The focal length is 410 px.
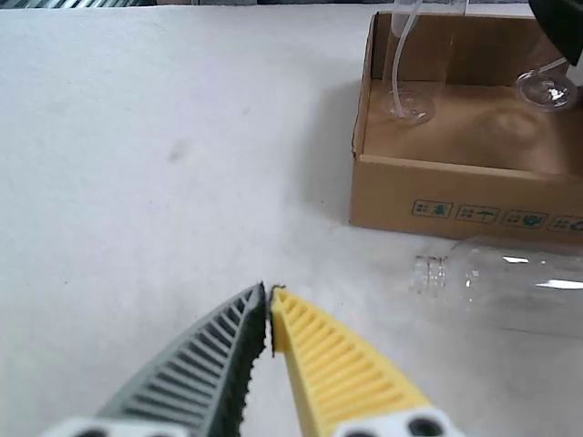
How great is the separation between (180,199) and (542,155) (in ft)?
0.82

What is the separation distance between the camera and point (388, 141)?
0.994 ft

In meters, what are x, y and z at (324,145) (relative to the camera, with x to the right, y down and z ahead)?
(0.024, -0.056, 0.308)

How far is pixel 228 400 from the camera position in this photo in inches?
3.51

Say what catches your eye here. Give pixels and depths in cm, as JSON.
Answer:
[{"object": "cardboard box", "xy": [437, 187], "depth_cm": 21.6}, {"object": "counter", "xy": [138, 182], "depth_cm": 29.9}, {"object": "uncapped bottle", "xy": [501, 283], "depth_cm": 22.6}]

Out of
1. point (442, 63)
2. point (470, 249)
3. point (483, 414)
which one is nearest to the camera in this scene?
point (483, 414)

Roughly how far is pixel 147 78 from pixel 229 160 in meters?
0.14

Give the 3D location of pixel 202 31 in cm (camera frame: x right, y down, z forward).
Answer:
(-9.2, -19.2, 42.2)

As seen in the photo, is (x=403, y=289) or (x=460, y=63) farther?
(x=460, y=63)

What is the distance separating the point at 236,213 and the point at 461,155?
16.2 centimetres

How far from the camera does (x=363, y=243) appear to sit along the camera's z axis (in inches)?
9.91

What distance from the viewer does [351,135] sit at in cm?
31.3

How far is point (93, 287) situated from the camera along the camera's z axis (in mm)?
247

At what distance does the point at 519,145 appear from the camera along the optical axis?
0.959 feet

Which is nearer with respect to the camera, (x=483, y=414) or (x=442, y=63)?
(x=483, y=414)

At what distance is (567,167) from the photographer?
27.7 cm

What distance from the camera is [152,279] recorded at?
248 mm

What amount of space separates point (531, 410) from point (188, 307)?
17.9 cm
